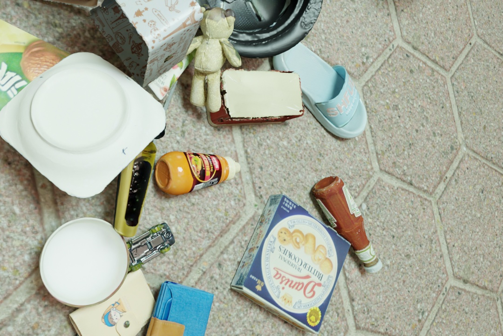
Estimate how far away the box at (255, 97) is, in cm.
73.0
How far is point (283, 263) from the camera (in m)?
0.727
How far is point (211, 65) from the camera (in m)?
0.608
